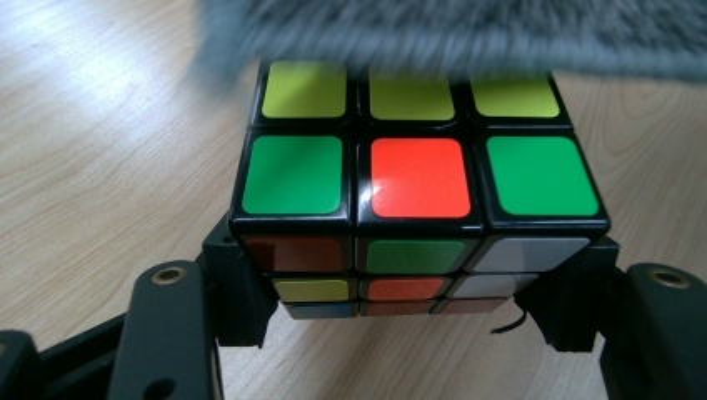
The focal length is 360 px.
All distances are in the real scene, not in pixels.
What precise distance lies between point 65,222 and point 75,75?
0.100 m

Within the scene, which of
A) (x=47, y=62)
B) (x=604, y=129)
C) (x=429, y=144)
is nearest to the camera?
(x=429, y=144)

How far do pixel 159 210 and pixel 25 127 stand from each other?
0.096 meters

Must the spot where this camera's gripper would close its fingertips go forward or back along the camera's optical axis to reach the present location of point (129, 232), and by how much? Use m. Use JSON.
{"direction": "forward", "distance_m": 0.043}

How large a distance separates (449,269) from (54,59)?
10.35 inches

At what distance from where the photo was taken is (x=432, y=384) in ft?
0.410

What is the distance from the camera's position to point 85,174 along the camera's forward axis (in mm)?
170

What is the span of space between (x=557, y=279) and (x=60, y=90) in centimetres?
25.1

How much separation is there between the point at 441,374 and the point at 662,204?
0.130 meters

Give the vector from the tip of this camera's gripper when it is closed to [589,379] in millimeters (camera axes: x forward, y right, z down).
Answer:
(15, 73, 61)

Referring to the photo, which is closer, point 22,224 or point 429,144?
point 429,144

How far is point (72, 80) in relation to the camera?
0.202 m

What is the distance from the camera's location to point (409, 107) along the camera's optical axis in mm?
60

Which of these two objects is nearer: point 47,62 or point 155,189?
point 155,189

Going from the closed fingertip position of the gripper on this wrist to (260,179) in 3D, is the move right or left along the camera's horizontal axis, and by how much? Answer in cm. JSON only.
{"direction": "left", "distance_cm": 2.4}

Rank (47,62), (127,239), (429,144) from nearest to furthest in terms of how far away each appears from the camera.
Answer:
1. (429,144)
2. (127,239)
3. (47,62)

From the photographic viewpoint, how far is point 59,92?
198 millimetres

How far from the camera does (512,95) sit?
6.1 cm

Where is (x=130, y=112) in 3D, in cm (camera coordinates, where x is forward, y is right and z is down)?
(19.0, -11.8, -4.6)

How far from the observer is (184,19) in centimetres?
23.3

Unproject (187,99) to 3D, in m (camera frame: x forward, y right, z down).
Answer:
(0.196, -0.090, -0.055)

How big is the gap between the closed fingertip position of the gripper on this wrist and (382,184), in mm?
59

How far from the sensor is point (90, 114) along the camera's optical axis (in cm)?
19.0

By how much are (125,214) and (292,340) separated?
94 millimetres

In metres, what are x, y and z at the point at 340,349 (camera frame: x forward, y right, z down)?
(0.131, -0.004, 0.054)

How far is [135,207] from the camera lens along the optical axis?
0.161 m

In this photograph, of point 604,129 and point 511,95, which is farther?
point 604,129
